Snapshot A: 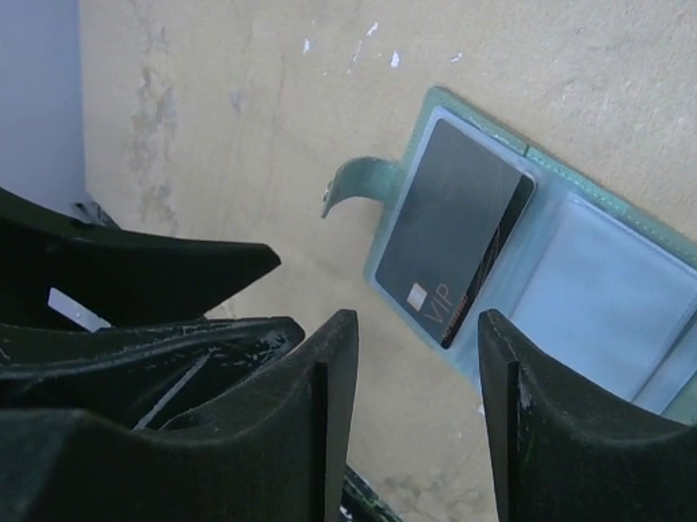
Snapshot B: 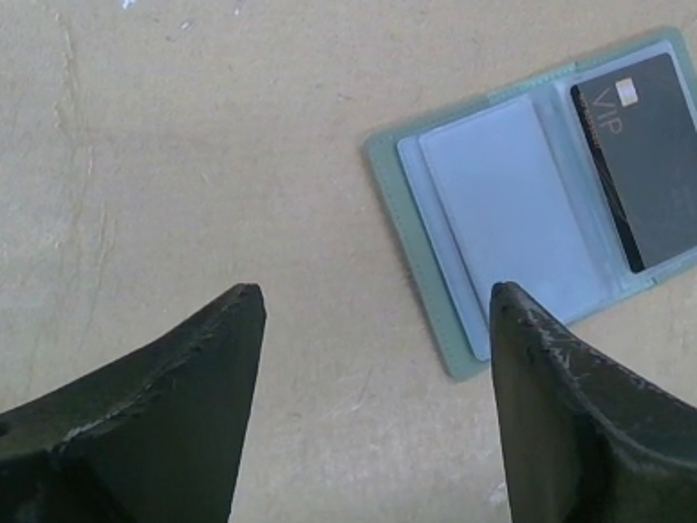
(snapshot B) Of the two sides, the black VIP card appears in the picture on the right.
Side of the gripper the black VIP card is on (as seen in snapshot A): right
